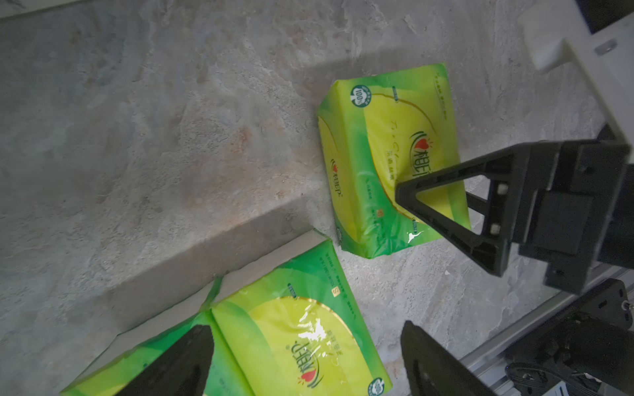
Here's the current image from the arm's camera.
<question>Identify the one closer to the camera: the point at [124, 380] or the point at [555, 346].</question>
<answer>Out of the point at [124, 380] and the point at [555, 346], closest to the camera is the point at [124, 380].</answer>
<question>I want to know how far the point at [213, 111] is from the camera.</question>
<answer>The distance between the camera and the point at [213, 111] comes out to 20.1 centimetres.</answer>
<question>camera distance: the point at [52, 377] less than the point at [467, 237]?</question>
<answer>no</answer>
